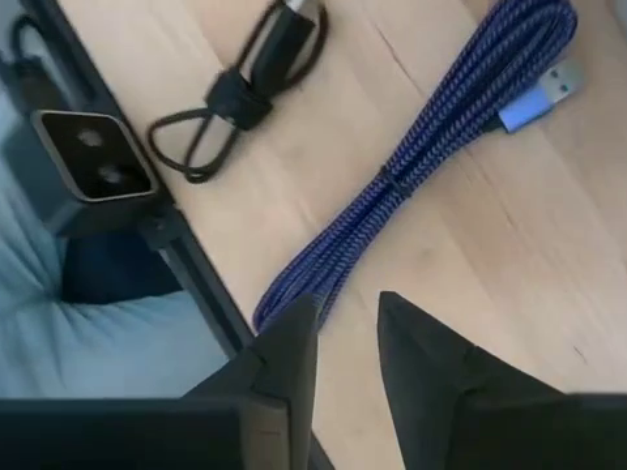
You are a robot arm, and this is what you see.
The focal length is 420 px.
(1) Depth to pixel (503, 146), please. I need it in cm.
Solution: It's roughly 15.9 cm from the lens.
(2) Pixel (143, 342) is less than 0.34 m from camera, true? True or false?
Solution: false
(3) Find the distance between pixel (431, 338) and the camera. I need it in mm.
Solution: I'd estimate 78 mm.
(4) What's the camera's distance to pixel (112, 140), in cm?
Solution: Estimated at 18.6 cm.
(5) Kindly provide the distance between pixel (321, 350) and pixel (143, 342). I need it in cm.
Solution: Best guess: 41.8 cm.
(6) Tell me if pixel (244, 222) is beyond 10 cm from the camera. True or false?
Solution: true
